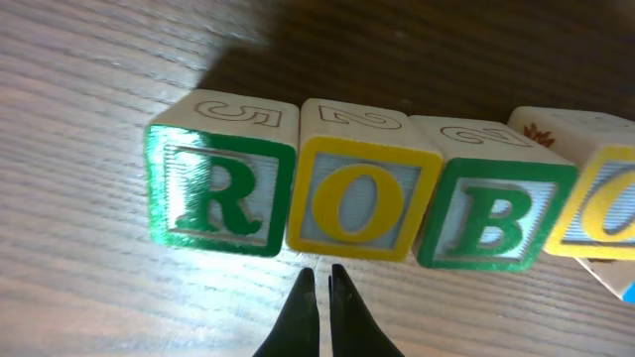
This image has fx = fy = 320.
1. What's the as-the-crow-flies distance from the spot at (x=73, y=47) to the spot at (x=109, y=164)? Measure in metres. A rough figure will do. Answer in JSON.
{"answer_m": 0.03}
2. How far off is the spot at (x=349, y=62) from the spot at (x=417, y=73)? Measure in metres. A rough figure will do. Answer in JSON.
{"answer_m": 0.02}
3. How far does the camera sit from the spot at (x=109, y=164)? Measure in metres. A rough figure will do. Answer in JSON.
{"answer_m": 0.10}
4. What's the distance from my viewpoint to the spot at (x=73, y=47)? Measure in metres. A rough figure will do. Answer in JSON.
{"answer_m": 0.08}
5. What distance is the spot at (x=349, y=62) from the camera at? Measure in metres. A rough figure will do. Answer in JSON.
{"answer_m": 0.09}
6. Estimate the camera's range to the spot at (x=417, y=73). Measure in metres. A rough figure will do. Answer in JSON.
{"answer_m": 0.09}
